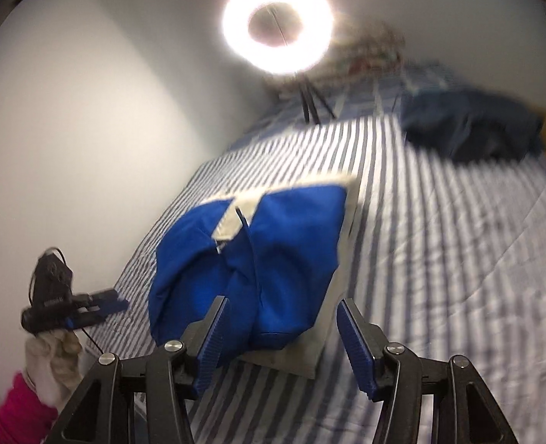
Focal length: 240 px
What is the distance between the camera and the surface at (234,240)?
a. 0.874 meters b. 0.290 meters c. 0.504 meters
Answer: b
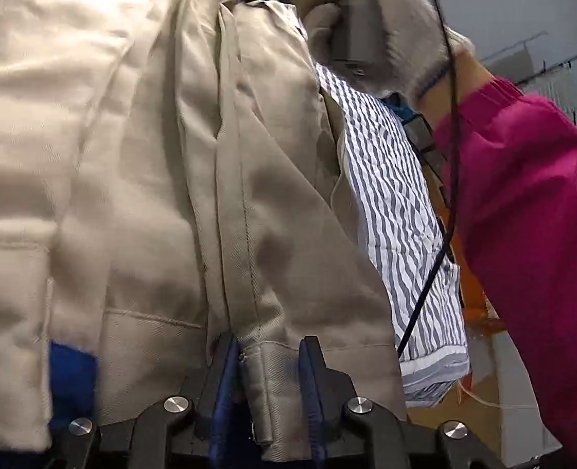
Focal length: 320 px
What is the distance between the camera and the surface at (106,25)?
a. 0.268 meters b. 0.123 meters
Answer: b
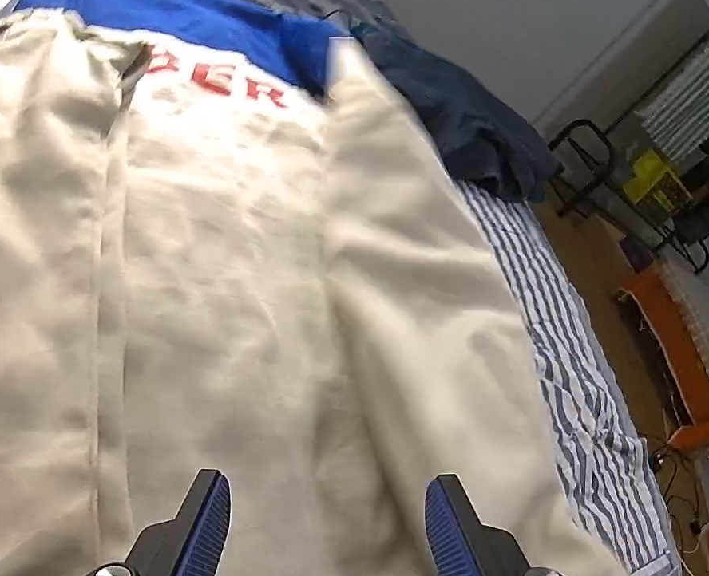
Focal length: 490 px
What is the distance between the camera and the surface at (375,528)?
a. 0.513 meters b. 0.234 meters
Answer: b
